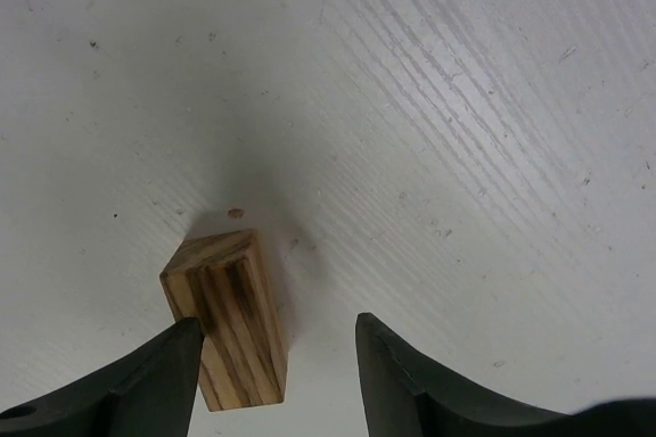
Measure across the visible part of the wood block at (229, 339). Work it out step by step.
Real size ≈ 6.4 cm
Edge pixels: (204, 238), (247, 407)
Size in the image = √((247 - 204)² + (407 - 238)²) = 174 px
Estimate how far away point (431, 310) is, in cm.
18.3
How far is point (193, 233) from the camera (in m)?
0.170
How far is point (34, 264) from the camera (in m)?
0.176
